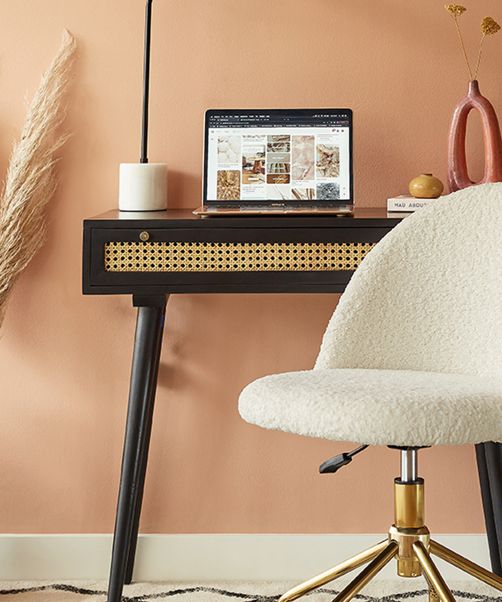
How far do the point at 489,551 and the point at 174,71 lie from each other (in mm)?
1358

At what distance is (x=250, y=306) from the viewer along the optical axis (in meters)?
2.30

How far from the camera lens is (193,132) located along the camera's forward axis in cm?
227

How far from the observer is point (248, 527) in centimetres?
231

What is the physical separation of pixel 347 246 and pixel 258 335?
1.52 feet

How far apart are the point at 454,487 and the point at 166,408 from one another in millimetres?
738

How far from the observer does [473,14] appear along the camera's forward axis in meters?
2.26

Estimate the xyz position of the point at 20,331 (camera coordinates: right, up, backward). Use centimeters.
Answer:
(-56, -8, -228)

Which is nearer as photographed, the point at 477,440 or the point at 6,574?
the point at 477,440

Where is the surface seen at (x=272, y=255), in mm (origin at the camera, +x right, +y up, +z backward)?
(43, 91, -1905)

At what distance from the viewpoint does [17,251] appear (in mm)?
2171

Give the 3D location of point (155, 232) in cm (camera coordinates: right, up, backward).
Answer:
(-19, 14, -190)

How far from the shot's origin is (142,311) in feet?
6.45

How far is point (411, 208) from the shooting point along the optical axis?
2.03 meters

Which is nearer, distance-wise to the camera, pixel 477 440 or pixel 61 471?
pixel 477 440

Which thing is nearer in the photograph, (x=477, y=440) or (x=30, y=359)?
(x=477, y=440)

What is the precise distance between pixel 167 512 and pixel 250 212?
826 mm

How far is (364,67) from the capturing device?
2.27 m

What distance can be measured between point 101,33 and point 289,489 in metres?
1.19

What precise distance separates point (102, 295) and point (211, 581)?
74 cm

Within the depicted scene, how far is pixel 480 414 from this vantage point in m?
1.51
